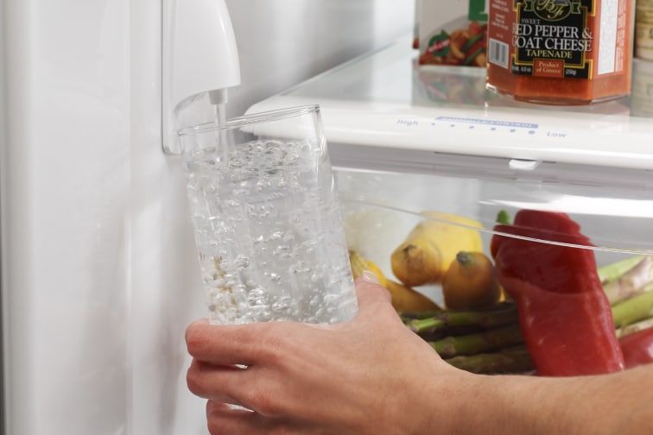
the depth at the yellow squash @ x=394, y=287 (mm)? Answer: The yellow squash @ x=394, y=287 sits about 885 mm away.
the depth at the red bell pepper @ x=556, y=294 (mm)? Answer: The red bell pepper @ x=556, y=294 sits about 851 mm away.
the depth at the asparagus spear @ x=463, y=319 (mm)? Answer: The asparagus spear @ x=463, y=319 sits about 873 mm away.
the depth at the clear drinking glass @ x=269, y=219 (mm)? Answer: The clear drinking glass @ x=269, y=219 sits about 706 mm away.
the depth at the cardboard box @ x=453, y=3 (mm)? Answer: The cardboard box @ x=453, y=3 sits about 993 mm away.
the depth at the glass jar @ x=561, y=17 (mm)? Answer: The glass jar @ x=561, y=17 sits about 835 mm away.
